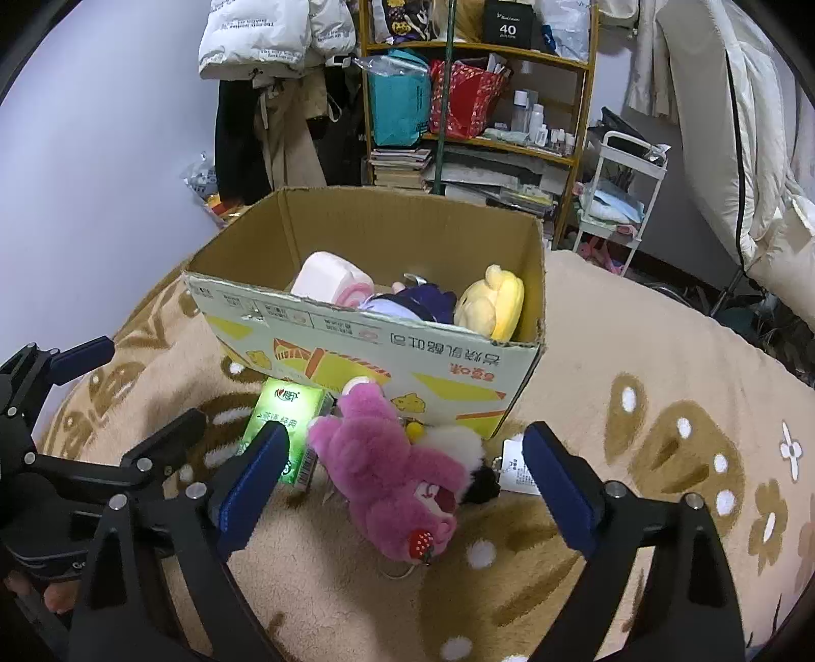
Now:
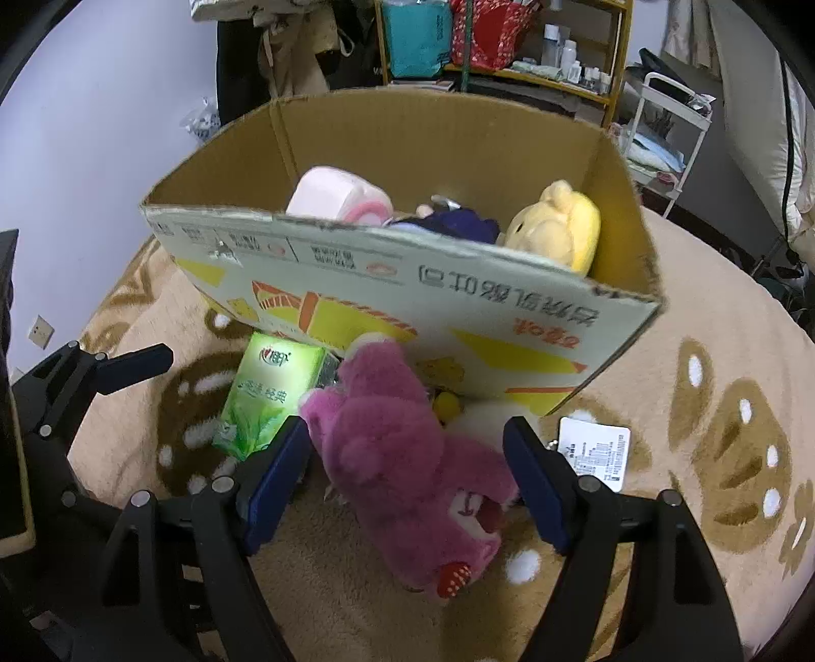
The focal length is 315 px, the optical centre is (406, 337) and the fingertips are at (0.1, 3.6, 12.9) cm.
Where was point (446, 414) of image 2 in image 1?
[414, 436]
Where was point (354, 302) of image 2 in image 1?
[349, 355]
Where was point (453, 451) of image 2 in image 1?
[417, 453]
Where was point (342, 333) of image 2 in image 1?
[338, 378]
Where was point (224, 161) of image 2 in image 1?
[243, 239]
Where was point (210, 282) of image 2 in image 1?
[235, 337]
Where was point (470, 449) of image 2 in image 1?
[429, 452]
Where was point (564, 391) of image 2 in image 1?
[497, 415]
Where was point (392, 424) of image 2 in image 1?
[375, 432]
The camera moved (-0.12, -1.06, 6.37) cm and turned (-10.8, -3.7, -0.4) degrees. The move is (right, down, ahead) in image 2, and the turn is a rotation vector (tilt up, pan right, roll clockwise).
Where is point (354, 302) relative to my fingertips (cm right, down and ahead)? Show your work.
Match in image 1: (349, 355)
Lens distortion: small
Corrected for the turn = (349, 355) rotated by (10.8, 3.7, 0.4) degrees = (370, 295)
Disparity in x = 370 - 354 = 16 px
Pixels from centre = 370 - 406 = -36 px
Depth = (focal length * move right - pixels from centre * move ahead) / disparity = (315 * (-0.12) - (-36) * 6.37) / 16 = (-37.8 - (-229.32)) / 16 = 191.52 / 16 = 12.0 cm
Right of the camera = (x - centre x) * depth / focal length = (354 - 406) * 12.0 / 315 = -2.0 cm
Down from the camera = (y - centre y) * depth / focal length = (302 - 337) * 12.0 / 315 = -1.3 cm
Offset = (right, down, depth) - fingertips = (-2.0, -1.3, 12.0) - (0.1, 3.6, 12.9) = (-2.1, -4.9, -0.9) cm
Between the fingers? no
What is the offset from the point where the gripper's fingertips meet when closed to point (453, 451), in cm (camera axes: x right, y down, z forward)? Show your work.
Match in image 1: (417, 453)
Lens distortion: small
Corrected for the turn = (417, 453) rotated by (10.8, 3.7, 0.4) degrees = (436, 390)
Disparity in y = 390 - 451 = -61 px
Pixels from centre = 390 - 337 = 53 px
Depth = (focal length * move down - pixels from centre * move ahead) / disparity = (315 * (-1.06) - 53 * 6.37) / (-61) = (-333.9 - 337.61) / (-61) = -671.51 / (-61) = 11.0 cm
Right of the camera: about 1.7 cm
Down from the camera: about 4.2 cm
Offset = (right, down, depth) - fingertips = (1.7, 4.2, 11.0) - (0.1, 3.6, 12.9) = (1.6, 0.6, -1.9) cm
Between the fingers? yes
